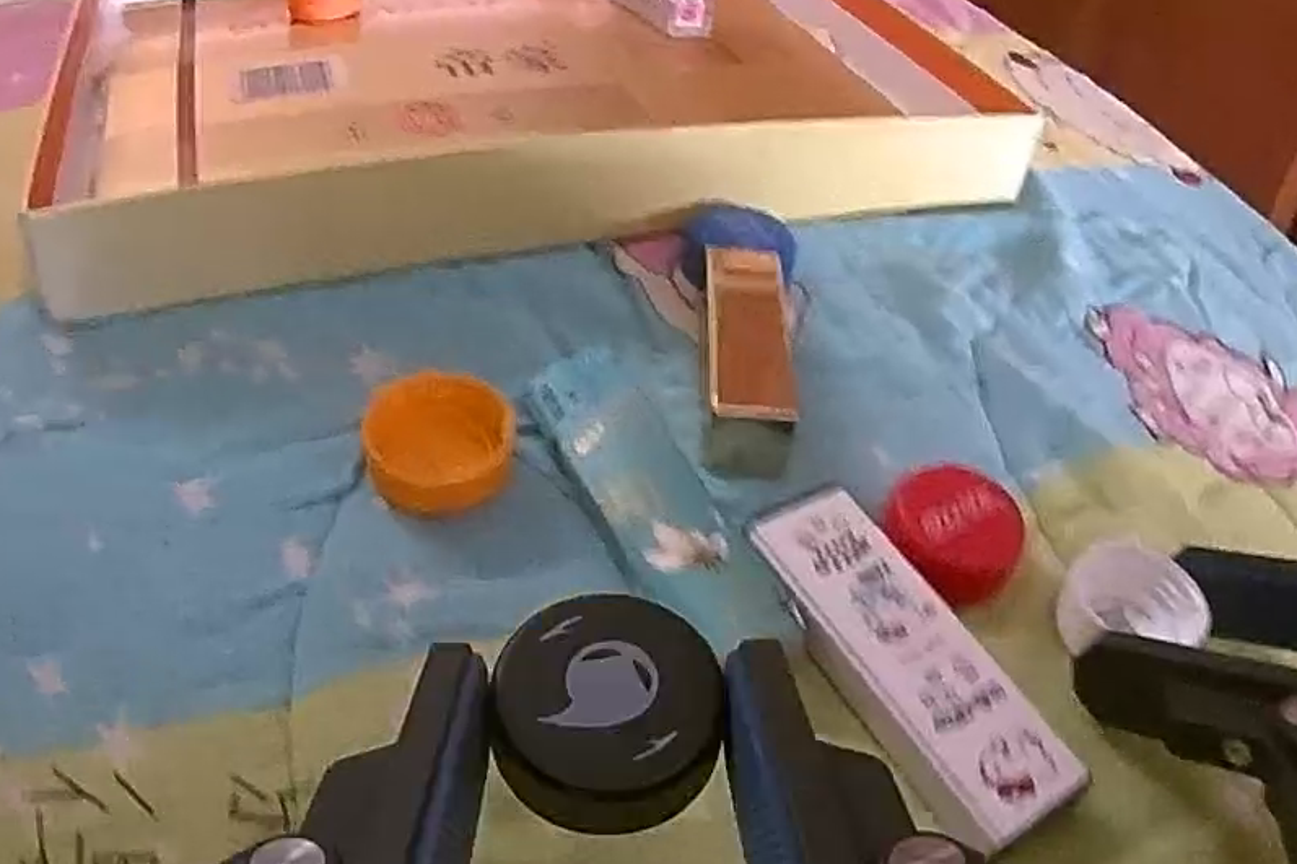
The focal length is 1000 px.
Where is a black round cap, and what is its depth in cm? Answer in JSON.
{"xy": [606, 689], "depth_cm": 11.7}
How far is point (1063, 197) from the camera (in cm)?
32.5
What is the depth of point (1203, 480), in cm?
22.3
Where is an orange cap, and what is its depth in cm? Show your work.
Location: (435, 432)
Opposite edges: (363, 445), (513, 445)
Span in pixels = 513 - 363 = 150 px
True span ≈ 3.0 cm
Distance from the camera = focal length × true span / span in pixels = 1000 × 3.0 / 150 = 20.0 cm
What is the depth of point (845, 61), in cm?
38.2
